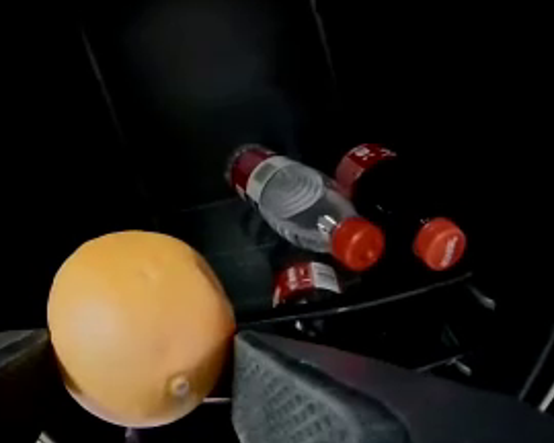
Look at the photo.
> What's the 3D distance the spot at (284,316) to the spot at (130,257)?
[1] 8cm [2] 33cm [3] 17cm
3
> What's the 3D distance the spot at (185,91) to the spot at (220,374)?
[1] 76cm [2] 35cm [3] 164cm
2
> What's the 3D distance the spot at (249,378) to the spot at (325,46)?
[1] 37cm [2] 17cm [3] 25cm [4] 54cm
1
